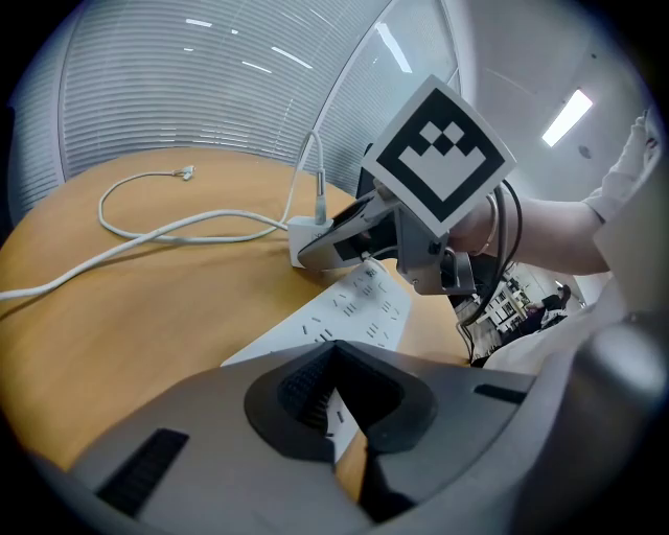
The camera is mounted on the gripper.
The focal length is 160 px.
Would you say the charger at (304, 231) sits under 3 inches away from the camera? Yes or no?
no
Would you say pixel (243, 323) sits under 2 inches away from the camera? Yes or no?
no
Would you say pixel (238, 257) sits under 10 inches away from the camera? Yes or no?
yes
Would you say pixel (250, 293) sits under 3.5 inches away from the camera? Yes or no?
no
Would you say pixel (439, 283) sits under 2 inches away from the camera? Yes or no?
no
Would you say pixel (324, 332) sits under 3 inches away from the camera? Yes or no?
no
